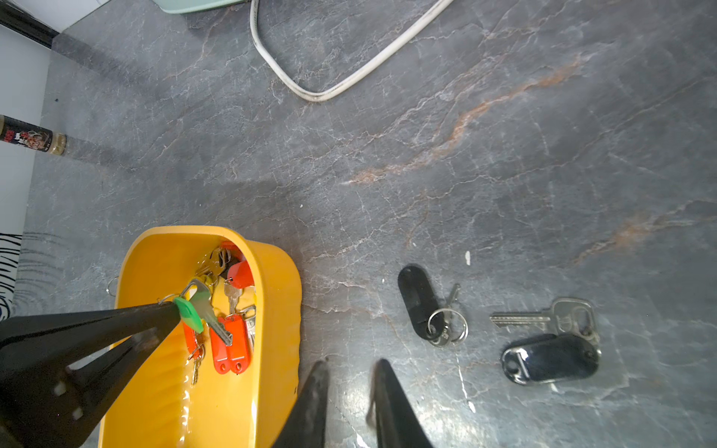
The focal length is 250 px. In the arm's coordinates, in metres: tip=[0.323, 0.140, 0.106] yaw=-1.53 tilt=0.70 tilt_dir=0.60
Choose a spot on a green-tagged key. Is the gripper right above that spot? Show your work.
Green-tagged key: pixel (188, 312)
Where the gripper would land: (407, 313)
Gap right in the image ≈ -0.155 m
Gap up in the image ≈ -0.003 m
Image right, in the arm's axes = (cos(yaw), sin(yaw)) = (cos(-1.53), sin(-1.53)) = (0.041, -0.999)
Image up, in the arm's axes = (-sin(yaw), cos(yaw)) = (0.999, 0.041)
Move = gap right × image right + gap up × image up = -0.155 × (0.041, -0.999) + (-0.003) × (0.999, 0.041) = (-0.009, 0.155) m
New position = tip + move = (0.323, 0.140) + (-0.009, 0.155) = (0.314, 0.295) m
Length of the move = √((-0.009)² + 0.155²) = 0.155 m
Lined up (within 0.02 m)? 0.155 ≥ 0.02, so no
